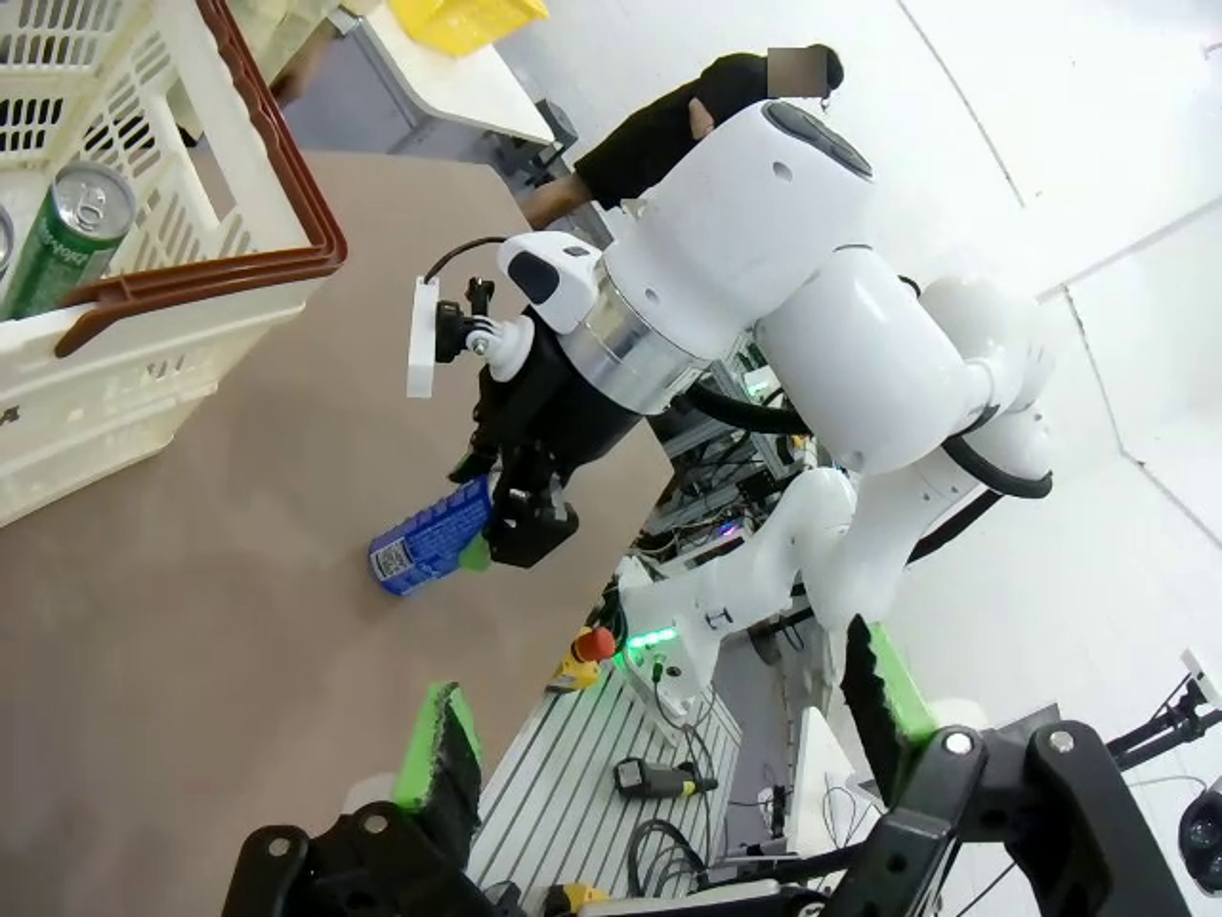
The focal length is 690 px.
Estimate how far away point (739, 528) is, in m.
2.745
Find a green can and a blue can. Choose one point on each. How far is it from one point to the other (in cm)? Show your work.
Green can: pixel (86, 211), depth ≈ 24.5 cm
Blue can: pixel (422, 549), depth ≈ 48.3 cm
Gap in the image plane ≈ 21.3 cm
Depth gap = 48.3 - 24.5 = 23.8 cm
Straight-line distance = √(gap in the image plane² + depth gap²) = √(21.3² + 23.8²) = 31.9 cm
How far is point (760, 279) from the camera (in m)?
0.328
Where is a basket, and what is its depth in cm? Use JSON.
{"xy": [104, 373], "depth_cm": 21.7}
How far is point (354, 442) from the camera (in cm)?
54.8
